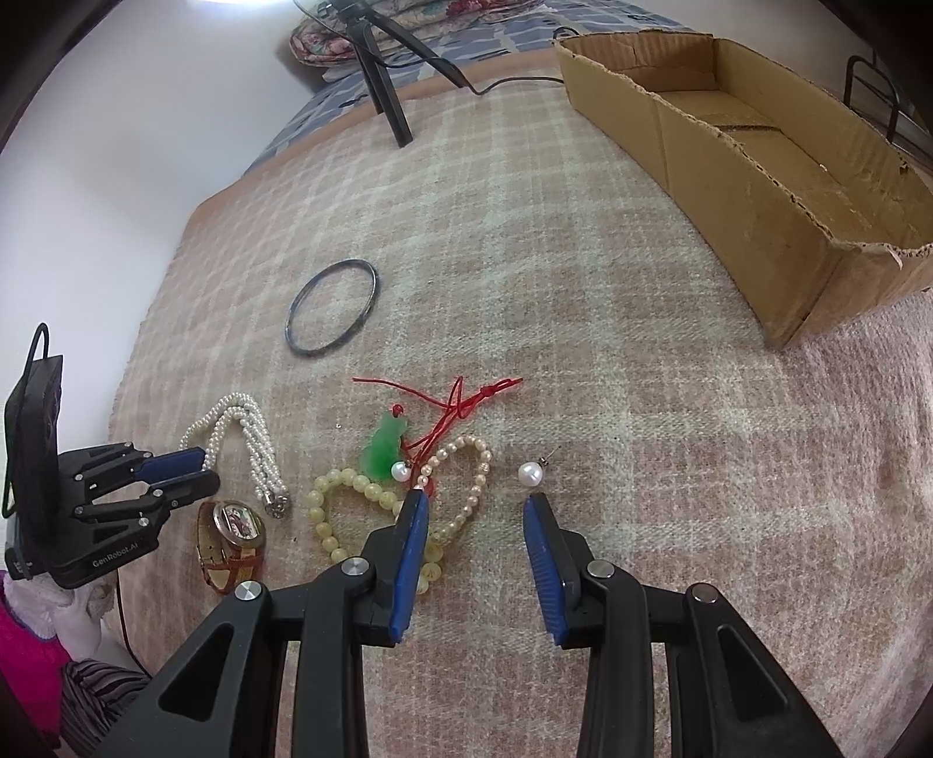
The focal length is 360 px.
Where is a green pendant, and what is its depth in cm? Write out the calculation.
Location: (377, 459)
Edge pixels: (369, 478), (403, 416)
Span in the image = √((403 − 369)² + (478 − 416)²) = 71 px
Actual span ≈ 3.1 cm
Depth = focal length × actual span / span in the image = 360 × 3.1 / 71 = 15.7 cm
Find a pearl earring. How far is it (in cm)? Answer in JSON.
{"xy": [529, 472], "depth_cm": 12.3}
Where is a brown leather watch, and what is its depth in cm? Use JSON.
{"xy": [231, 530], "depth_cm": 14.8}
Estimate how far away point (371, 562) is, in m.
0.079
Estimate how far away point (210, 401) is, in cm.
22.1
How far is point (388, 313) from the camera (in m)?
0.179
